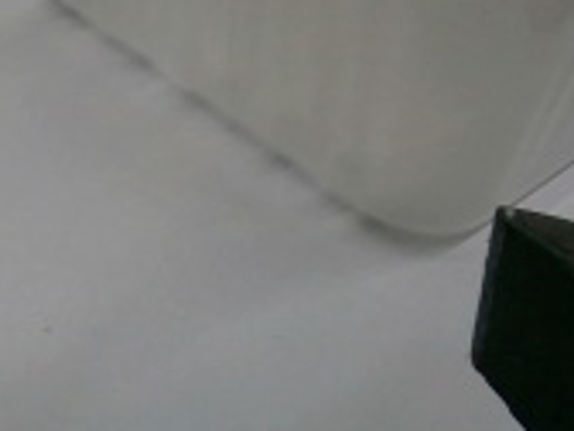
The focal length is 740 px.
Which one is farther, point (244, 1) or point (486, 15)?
point (244, 1)

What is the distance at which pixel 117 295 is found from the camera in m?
0.20

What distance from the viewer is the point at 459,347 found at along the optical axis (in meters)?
0.20

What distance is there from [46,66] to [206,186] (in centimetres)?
9.3

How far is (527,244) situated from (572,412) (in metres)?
0.02

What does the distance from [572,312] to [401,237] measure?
0.14 metres

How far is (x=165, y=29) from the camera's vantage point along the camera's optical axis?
255 mm

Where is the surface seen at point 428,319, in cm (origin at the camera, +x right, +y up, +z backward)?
(3.5, -2.7, -20.6)

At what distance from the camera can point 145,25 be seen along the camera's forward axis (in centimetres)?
26.4

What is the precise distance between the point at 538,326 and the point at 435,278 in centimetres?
12.0

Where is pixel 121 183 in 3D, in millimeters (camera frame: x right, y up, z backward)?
(-53, 10, -232)

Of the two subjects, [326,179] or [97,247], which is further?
[326,179]

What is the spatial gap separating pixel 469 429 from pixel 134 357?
8.0 centimetres

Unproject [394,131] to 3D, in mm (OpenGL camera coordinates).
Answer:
(26, 22, -202)

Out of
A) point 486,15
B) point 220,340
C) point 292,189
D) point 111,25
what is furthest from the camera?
point 111,25

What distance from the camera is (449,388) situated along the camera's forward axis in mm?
191

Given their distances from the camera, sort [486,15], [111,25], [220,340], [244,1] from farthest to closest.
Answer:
[111,25] > [244,1] > [220,340] > [486,15]

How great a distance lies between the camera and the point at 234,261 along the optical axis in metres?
0.21

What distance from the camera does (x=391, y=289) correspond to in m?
0.21

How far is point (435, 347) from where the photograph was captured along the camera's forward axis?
0.20 m

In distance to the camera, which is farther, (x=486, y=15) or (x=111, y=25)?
(x=111, y=25)

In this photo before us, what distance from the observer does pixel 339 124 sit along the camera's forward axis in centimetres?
21.6

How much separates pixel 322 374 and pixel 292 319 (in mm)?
18
